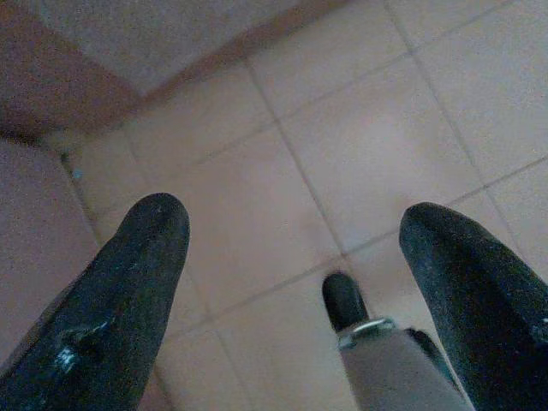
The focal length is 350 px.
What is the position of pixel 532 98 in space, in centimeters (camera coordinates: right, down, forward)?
(46.3, -19.2, 62.7)

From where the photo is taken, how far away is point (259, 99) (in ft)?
2.219

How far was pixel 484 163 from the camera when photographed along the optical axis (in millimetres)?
633

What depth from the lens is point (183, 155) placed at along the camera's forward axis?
687 mm

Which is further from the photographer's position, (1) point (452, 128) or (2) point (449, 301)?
(1) point (452, 128)

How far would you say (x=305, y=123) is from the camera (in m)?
0.669

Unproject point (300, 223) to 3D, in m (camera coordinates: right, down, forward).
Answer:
(0.047, 0.034, 0.664)

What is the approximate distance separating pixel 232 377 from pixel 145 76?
56.2 cm

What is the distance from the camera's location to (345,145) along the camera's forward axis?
0.660m

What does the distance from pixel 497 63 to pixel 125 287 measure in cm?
76.8

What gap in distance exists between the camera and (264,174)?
675mm

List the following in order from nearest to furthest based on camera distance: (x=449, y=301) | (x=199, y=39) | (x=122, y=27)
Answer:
1. (x=449, y=301)
2. (x=122, y=27)
3. (x=199, y=39)

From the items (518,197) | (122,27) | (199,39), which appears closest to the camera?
(122,27)

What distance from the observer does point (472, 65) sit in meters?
0.639

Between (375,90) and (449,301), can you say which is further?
(375,90)

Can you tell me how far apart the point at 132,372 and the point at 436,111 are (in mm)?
693

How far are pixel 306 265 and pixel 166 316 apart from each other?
587 millimetres

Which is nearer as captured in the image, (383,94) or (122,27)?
(122,27)

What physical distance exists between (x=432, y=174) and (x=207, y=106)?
446 mm

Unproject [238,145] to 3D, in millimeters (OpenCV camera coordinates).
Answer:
(-74, -117, 680)

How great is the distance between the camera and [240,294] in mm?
671

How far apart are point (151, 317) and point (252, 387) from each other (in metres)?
0.679

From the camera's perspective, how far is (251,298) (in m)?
0.668
